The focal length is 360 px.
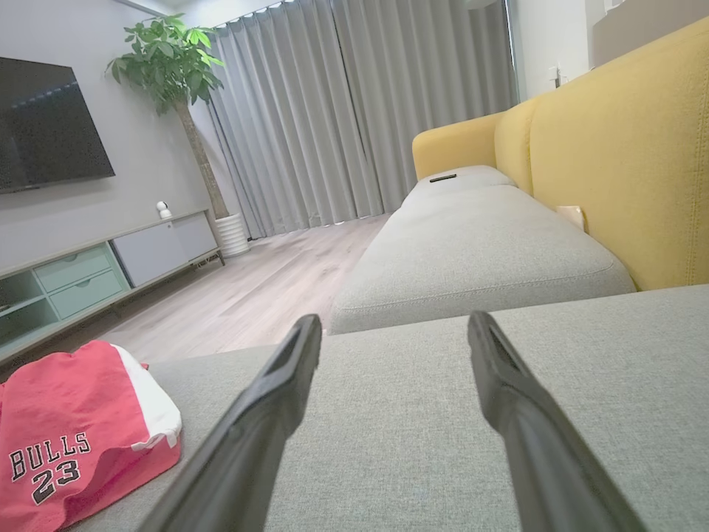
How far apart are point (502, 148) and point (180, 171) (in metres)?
2.79

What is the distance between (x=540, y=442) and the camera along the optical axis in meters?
0.06

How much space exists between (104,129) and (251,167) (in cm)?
146.3

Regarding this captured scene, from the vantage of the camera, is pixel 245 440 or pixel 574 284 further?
pixel 574 284

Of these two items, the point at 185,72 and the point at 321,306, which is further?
the point at 185,72

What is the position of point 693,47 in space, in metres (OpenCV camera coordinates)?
(0.443, -0.290, 0.441)

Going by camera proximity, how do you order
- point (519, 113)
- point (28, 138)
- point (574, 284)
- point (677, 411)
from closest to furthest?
1. point (677, 411)
2. point (574, 284)
3. point (519, 113)
4. point (28, 138)

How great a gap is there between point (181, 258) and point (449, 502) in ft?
9.57

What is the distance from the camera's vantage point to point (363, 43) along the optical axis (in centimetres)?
350.1

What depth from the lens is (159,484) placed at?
0.29 metres

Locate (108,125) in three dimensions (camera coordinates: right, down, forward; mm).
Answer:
(-1804, -1032, 2898)

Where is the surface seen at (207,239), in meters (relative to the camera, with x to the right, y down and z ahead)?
(-1.193, -0.207, 3.129)

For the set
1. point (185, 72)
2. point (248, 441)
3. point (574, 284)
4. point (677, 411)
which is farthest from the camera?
point (185, 72)

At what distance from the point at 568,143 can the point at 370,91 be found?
3024 mm

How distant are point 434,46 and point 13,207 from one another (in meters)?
3.33

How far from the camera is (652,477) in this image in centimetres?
18.0

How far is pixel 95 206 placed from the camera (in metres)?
2.68

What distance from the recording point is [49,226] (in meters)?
2.37

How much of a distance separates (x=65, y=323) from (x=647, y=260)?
2454 mm

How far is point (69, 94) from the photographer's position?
253.6 centimetres

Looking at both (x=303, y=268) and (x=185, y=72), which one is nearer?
(x=303, y=268)

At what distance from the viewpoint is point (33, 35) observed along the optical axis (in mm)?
2452

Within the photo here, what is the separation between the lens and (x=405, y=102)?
3.56m
